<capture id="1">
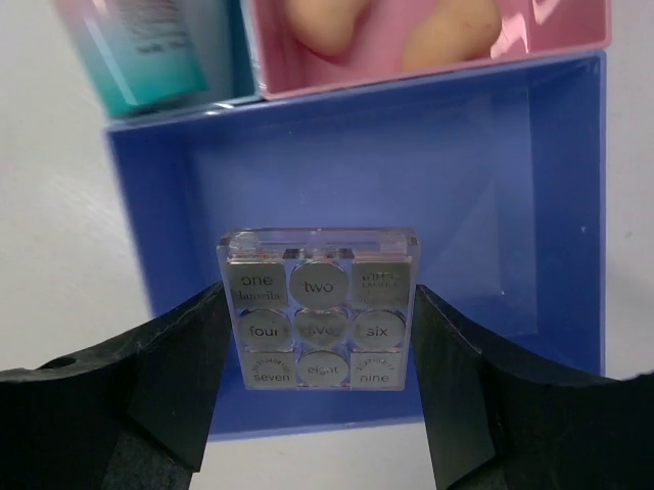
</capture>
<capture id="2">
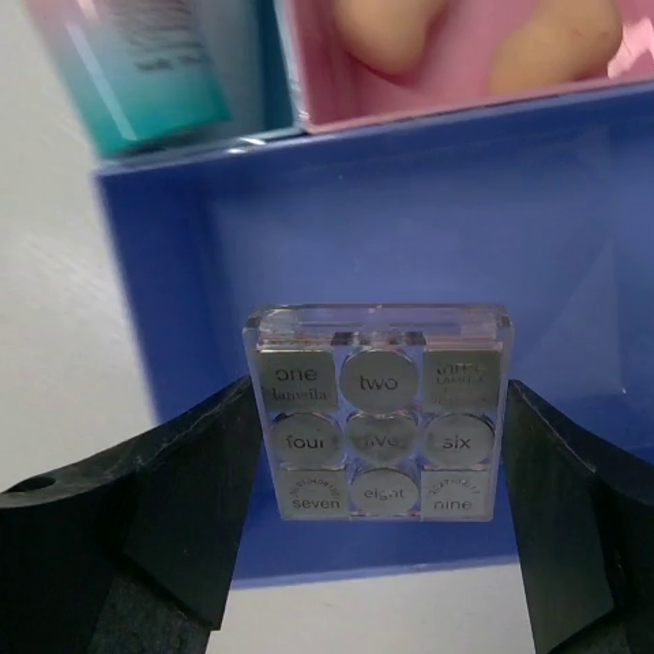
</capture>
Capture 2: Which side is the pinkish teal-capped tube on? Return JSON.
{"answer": "left"}
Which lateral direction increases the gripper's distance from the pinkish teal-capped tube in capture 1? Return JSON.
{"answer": "right"}
